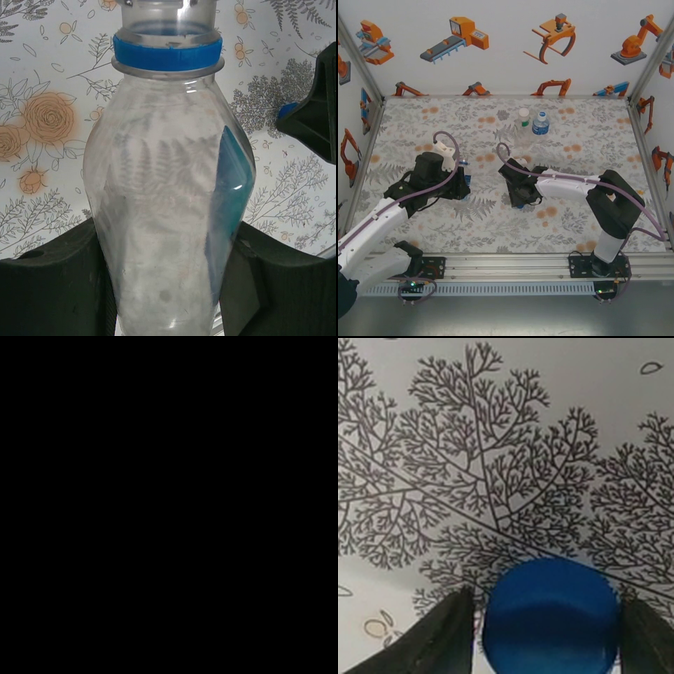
The z-distance from the camera to the blue cap at 550,625 is 13.6 cm.
A string stretched from the spot at pixel 538,658 to the spot at pixel 433,380 would measure 6.2 cm.
By my estimate, the spot at pixel 538,658 is 13.9 cm from the camera.
The spot at pixel 414,515 has a depth from the camera of 14.5 cm.
